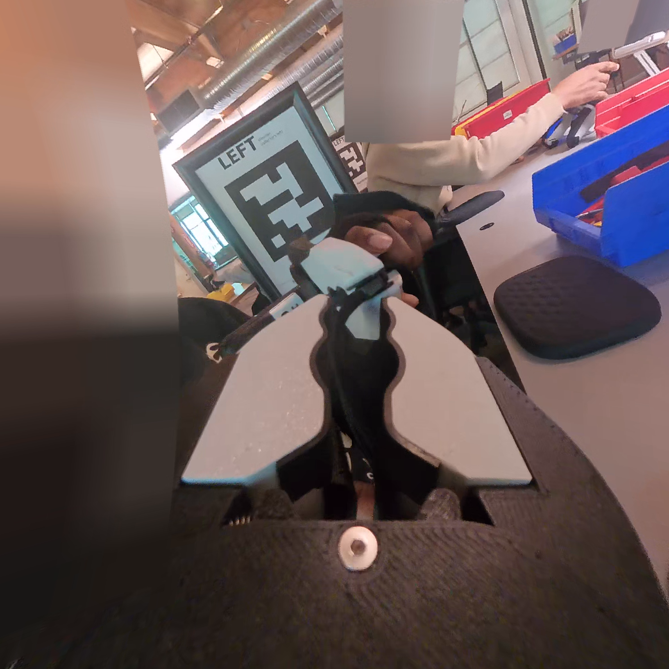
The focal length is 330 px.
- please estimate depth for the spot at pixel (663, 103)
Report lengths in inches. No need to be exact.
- ~23in.
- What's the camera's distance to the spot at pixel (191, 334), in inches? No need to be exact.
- ~16in.
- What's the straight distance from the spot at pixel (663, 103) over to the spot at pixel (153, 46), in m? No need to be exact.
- ~5.13m.
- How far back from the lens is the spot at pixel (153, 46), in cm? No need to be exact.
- ~384cm.
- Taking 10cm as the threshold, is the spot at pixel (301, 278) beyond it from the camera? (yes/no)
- Yes.
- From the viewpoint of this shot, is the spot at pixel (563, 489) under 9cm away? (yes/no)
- Yes.
